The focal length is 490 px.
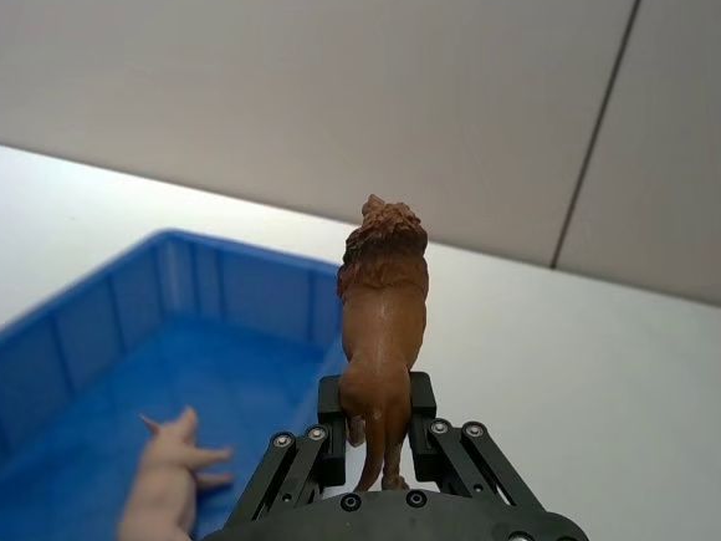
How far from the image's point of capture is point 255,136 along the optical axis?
0.565m

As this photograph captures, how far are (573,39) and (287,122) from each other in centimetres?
29.7

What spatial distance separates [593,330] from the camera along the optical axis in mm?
435

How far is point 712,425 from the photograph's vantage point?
0.349 meters

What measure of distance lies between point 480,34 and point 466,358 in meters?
0.294

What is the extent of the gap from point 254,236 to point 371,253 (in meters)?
0.377

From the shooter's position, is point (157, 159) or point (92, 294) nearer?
point (92, 294)

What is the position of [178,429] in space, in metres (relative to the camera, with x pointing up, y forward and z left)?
(-0.086, 0.265, 0.098)

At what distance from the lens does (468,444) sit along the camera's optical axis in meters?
0.137

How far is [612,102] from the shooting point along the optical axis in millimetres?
436

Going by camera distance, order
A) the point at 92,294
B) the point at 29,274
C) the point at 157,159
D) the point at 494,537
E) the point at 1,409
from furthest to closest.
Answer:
the point at 157,159 > the point at 29,274 > the point at 92,294 > the point at 1,409 > the point at 494,537

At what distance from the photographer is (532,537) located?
0.096 meters

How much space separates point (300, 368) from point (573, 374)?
212mm

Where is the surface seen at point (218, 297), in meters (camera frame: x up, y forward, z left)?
(-0.021, 0.381, 0.111)

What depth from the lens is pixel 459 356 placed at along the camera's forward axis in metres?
0.390

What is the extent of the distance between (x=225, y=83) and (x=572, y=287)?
43.3 cm

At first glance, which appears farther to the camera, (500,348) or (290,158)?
(290,158)

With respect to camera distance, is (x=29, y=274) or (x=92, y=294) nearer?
(x=92, y=294)

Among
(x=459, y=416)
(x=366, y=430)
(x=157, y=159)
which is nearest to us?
(x=366, y=430)

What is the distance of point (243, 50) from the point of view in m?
0.520

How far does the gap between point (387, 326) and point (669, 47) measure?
0.407 metres

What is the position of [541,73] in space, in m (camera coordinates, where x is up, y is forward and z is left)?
(0.181, 0.444, -0.166)

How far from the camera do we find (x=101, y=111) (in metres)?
0.614
